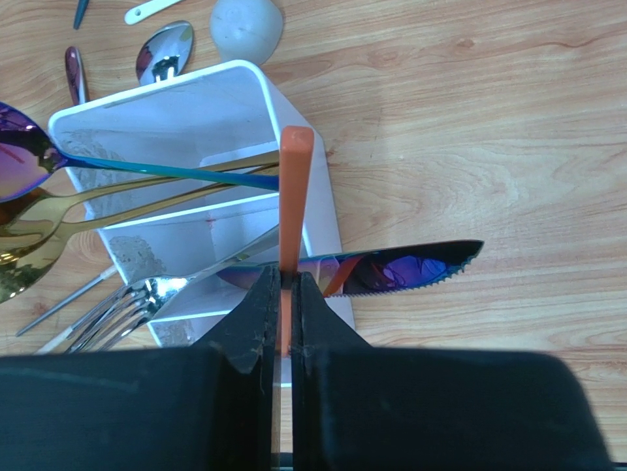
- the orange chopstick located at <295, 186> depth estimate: 8.9cm
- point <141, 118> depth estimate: 18.8cm
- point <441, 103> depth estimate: 26.6cm
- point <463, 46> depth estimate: 26.1cm
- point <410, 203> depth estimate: 27.4cm
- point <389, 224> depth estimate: 27.7cm
